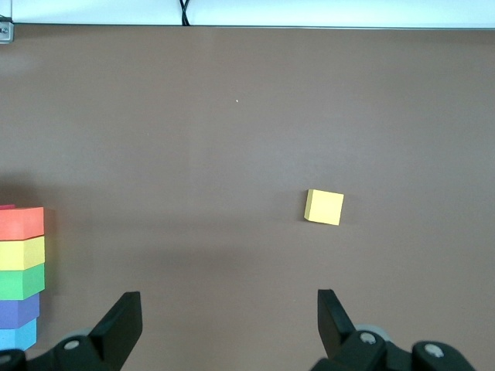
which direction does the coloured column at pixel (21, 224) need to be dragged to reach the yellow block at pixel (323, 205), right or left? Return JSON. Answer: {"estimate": "right"}
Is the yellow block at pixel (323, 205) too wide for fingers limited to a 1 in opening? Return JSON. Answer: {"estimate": true}
